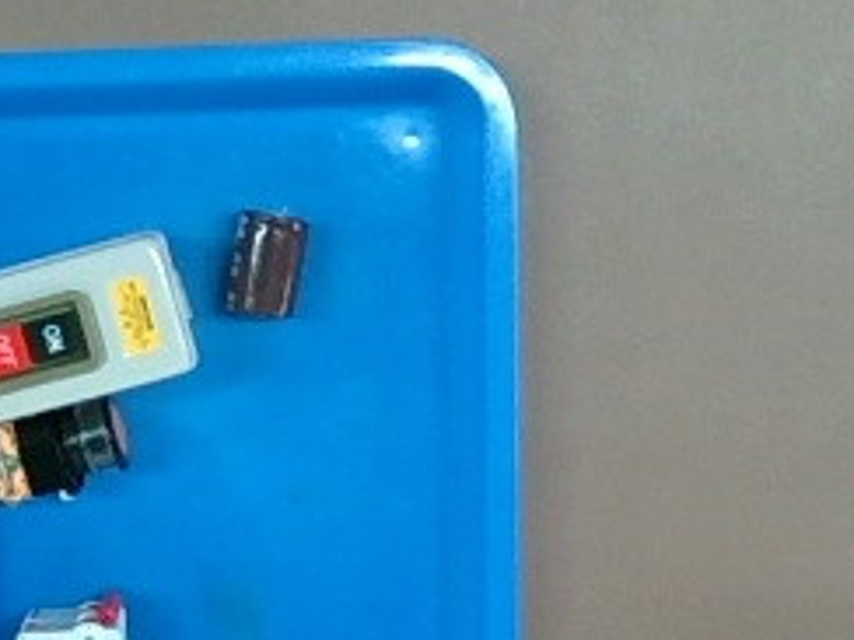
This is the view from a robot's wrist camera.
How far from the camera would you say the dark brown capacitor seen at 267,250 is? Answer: Around 56.6 cm.
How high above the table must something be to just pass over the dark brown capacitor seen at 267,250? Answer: Around 2.4 cm.
